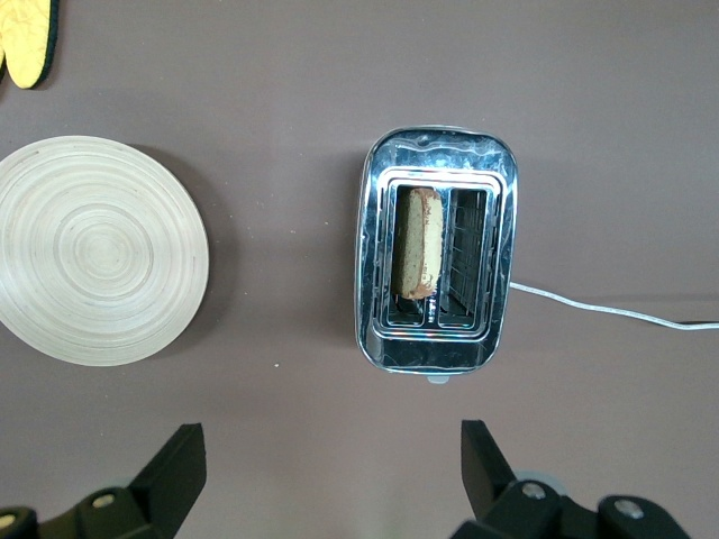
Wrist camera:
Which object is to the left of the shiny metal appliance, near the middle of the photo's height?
A round, whitish disc with concentric rings is to the left of it.
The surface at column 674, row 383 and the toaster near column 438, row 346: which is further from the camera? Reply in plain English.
Of the pair the surface at column 674, row 383 and the toaster near column 438, row 346, the one farther out is the surface at column 674, row 383.
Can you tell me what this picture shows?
Seen from above, a shiny toaster with a slice of bread in it sits on a grey surface beside a round, whitish disc with concentric rings, with part of a yellow item at the top left corner and black gripper parts along the bottom edge.
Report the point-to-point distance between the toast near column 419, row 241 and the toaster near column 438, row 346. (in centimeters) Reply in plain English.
From the toast near column 419, row 241 to the toaster near column 438, row 346 it is 11.7 centimetres.
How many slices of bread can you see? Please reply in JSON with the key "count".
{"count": 1}
